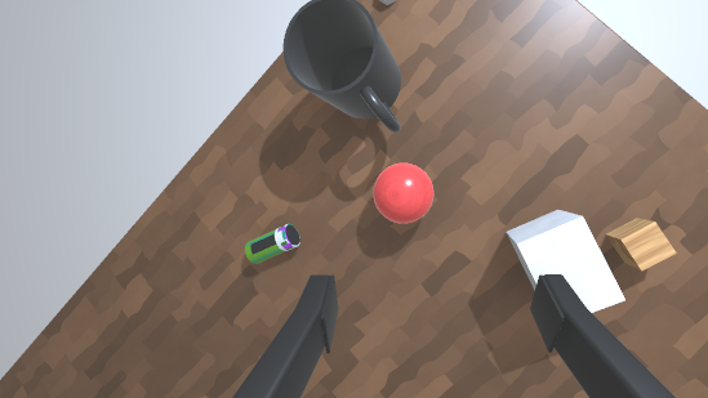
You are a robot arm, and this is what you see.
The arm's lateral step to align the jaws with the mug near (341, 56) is eight centimetres to the left.
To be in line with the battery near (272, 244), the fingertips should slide fifteen centimetres to the left.
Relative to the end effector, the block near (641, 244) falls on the right.
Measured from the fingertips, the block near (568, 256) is fifteen centimetres away.
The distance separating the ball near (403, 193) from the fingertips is fourteen centimetres.
